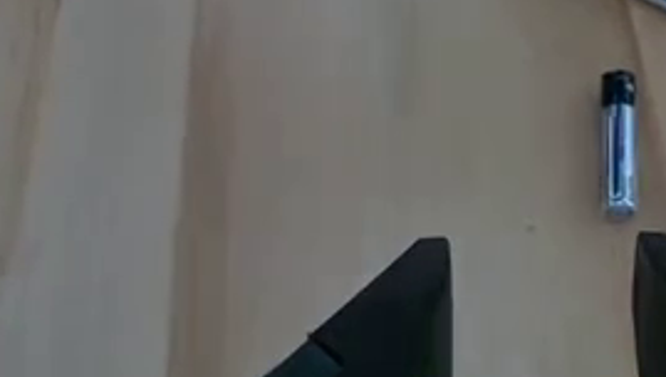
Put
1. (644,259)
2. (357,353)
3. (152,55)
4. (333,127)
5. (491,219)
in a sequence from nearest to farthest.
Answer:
(357,353)
(644,259)
(491,219)
(333,127)
(152,55)

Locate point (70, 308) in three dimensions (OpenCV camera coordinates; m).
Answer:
(-0.069, 0.032, 0.232)

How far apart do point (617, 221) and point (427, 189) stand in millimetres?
53

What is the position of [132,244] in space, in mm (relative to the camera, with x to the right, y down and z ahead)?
(-55, 15, 237)

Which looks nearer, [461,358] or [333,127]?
[461,358]

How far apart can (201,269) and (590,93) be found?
122 millimetres

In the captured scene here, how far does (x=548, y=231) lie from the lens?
8.48 inches

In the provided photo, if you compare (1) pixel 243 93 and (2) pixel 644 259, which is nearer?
(2) pixel 644 259

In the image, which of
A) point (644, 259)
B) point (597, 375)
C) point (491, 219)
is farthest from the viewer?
point (491, 219)

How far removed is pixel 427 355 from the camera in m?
0.079

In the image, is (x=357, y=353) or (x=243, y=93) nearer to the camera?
(x=357, y=353)

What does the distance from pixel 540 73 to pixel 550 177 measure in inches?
1.37

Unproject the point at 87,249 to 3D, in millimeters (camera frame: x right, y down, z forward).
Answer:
(-67, 16, 238)

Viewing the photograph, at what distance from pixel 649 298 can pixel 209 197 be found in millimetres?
166

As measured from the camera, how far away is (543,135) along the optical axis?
22.8 cm

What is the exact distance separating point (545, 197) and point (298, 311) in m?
0.074

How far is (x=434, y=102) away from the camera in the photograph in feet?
0.783

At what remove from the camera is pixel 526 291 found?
8.26 inches

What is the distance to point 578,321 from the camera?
0.204m

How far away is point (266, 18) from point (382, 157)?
0.065m

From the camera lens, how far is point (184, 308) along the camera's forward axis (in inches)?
8.88

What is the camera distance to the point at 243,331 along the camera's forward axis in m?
0.220

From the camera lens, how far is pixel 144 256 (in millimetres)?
234
